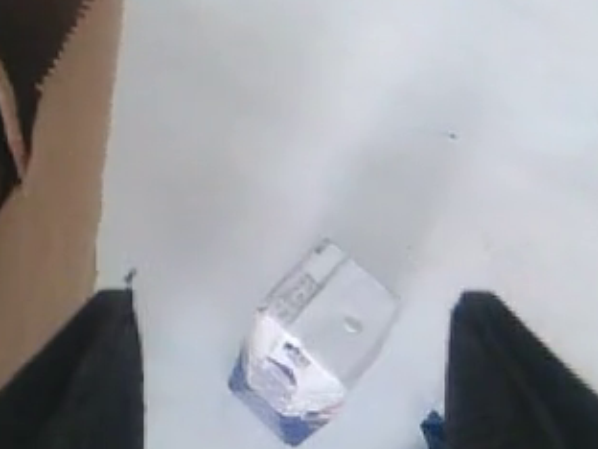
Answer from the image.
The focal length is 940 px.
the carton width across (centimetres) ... 5
